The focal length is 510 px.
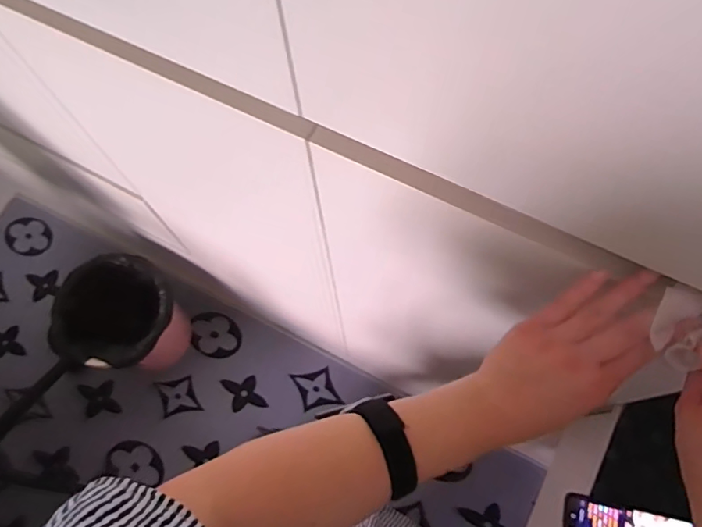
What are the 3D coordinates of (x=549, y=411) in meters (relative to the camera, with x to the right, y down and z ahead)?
(0.143, 0.107, 0.369)

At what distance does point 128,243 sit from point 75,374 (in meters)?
0.43

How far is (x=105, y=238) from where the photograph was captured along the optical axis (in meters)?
1.75

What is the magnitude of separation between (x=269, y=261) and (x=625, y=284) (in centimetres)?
112.7

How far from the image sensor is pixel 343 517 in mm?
335

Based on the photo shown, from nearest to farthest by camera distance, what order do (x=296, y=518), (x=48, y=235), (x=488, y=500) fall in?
(x=296, y=518)
(x=488, y=500)
(x=48, y=235)

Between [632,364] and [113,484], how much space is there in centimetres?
35.1

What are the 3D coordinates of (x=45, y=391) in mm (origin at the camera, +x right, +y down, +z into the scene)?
(-903, 379, 1493)

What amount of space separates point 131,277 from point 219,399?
1.501 feet

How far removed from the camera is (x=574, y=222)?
1.377ft

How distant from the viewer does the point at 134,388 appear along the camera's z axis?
1564 millimetres

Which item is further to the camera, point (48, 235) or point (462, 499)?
point (48, 235)

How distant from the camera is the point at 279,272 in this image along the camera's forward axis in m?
1.41

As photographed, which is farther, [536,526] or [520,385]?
[536,526]

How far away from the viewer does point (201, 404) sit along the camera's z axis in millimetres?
1510

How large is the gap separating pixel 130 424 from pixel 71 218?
737mm

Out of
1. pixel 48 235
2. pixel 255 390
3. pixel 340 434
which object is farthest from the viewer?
pixel 48 235

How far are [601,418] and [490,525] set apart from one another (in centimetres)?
85.2

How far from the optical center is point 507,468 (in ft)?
4.47

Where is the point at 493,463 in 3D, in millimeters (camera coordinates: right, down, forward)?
(381, 538, 1373)

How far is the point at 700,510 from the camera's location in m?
0.34

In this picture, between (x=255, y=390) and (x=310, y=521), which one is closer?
(x=310, y=521)

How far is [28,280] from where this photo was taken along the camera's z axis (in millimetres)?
1738
